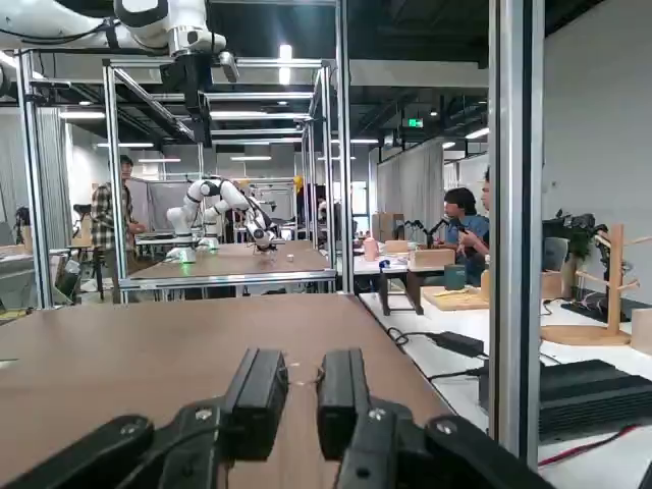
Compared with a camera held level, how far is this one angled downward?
4°
